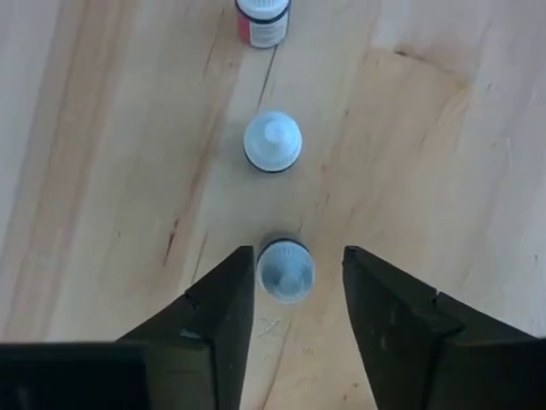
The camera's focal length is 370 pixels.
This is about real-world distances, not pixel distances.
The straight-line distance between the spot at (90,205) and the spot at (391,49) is 0.131 m.
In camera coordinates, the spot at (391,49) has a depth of 0.142 m.
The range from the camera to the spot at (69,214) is 0.142 m.
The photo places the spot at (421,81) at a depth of 0.142 m.
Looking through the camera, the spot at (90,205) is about 0.142 m away.
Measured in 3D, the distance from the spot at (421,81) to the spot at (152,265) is 0.126 m.
